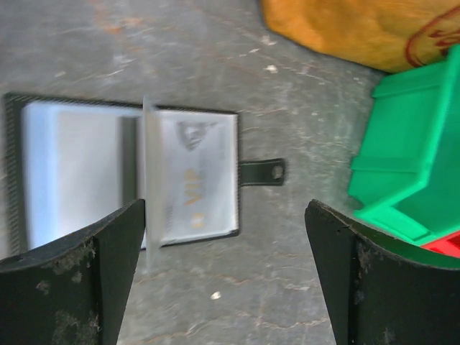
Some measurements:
Swinging the camera right or left: which one points it more away from the green bin at <402, 158>?
A) right
B) left
B

Right or left: which direction should I push the green bin at <402, 158> to widen its gap from the photo's centre line?
A) right
B) left
A

